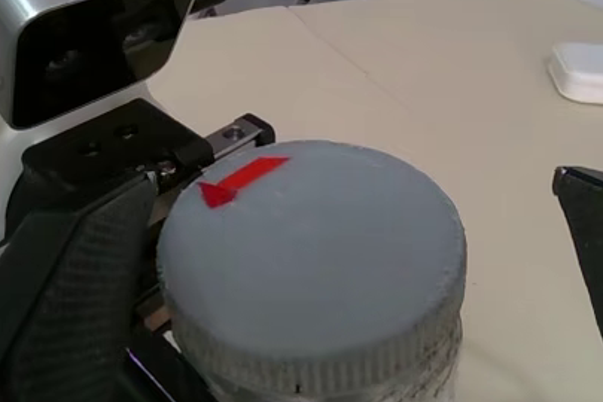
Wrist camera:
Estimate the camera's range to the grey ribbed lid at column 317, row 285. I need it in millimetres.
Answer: 85
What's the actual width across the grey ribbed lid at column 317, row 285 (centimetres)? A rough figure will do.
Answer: 5
